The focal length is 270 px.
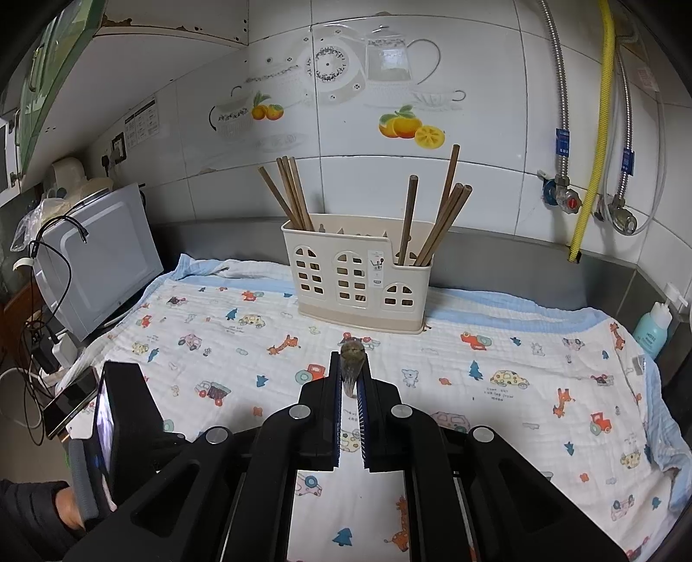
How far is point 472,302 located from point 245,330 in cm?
36.7

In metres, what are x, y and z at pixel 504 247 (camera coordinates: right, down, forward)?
(0.254, -0.075, 0.366)

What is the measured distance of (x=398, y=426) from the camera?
0.07 m

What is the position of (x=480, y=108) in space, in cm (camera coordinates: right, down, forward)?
(19.8, -27.2, 28.2)

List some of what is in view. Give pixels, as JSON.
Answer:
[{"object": "phone", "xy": [69, 407]}, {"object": "white appliance", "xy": [100, 260]}, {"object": "yellow hose", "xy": [602, 130]}, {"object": "teal soap bottle", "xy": [653, 329]}]

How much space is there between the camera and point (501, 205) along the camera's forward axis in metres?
0.35

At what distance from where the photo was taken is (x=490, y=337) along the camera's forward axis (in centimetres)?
34.2

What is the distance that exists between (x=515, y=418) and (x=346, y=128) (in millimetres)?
462

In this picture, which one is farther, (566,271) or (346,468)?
(566,271)

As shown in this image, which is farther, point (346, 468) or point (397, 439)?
point (346, 468)

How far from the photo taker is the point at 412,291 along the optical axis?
326 mm

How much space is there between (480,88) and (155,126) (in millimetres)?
680

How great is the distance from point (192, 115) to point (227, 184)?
187mm

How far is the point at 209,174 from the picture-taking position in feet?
1.53

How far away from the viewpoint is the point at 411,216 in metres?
0.24

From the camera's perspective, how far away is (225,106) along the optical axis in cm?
37.4

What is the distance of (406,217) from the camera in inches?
9.41

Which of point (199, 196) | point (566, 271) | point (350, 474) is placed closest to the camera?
point (350, 474)
